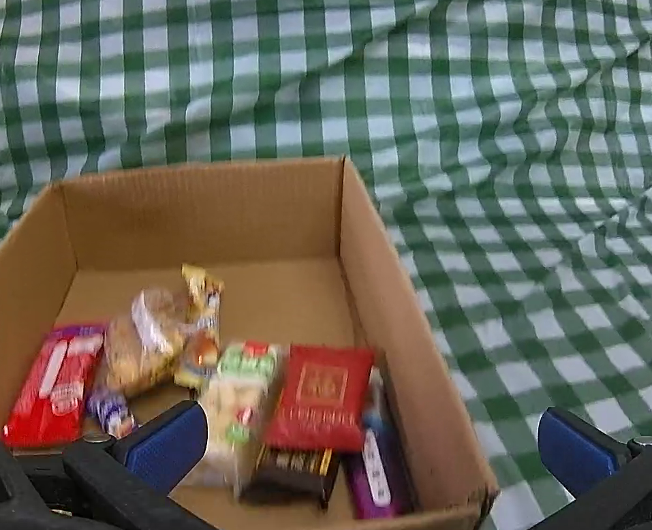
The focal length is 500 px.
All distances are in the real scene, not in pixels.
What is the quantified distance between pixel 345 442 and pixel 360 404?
0.089ft

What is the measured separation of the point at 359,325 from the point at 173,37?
1.556 feet

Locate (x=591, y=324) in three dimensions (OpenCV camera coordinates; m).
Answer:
(0.257, 0.057, 0.448)

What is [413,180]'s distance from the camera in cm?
63.5

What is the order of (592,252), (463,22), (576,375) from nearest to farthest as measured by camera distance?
(576,375)
(592,252)
(463,22)

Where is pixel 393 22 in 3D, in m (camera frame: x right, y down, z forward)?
(0.085, -0.329, 0.633)

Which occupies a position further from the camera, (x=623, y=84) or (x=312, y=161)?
(x=623, y=84)

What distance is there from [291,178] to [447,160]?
280mm

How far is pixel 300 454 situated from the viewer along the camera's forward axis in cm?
27.9

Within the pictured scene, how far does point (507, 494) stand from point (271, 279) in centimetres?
27.6

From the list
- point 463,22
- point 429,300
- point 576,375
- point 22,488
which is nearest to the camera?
point 22,488

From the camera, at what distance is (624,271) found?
1.730 ft

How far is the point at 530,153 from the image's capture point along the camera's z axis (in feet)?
2.170

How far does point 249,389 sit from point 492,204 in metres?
0.453

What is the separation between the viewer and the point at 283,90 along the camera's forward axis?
654mm

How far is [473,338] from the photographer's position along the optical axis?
1.438 feet

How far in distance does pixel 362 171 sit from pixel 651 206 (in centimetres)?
44.8

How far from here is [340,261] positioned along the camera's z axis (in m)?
0.494

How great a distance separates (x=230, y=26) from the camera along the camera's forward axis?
625 mm

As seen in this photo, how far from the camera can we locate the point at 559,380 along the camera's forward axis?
39.1cm

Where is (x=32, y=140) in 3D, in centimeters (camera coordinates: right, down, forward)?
(-41.0, -17.4, 61.0)

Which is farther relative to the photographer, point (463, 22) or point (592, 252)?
point (463, 22)

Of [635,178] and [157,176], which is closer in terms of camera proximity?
[157,176]
